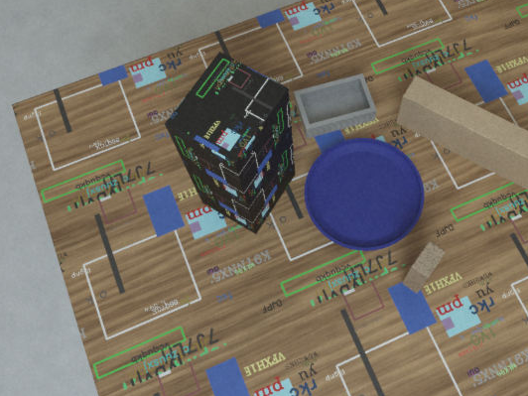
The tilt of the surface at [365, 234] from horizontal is 0 deg.
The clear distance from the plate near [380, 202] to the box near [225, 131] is 15 millimeters.
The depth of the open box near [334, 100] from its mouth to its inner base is 20 millimeters.
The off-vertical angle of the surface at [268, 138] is 0 deg.
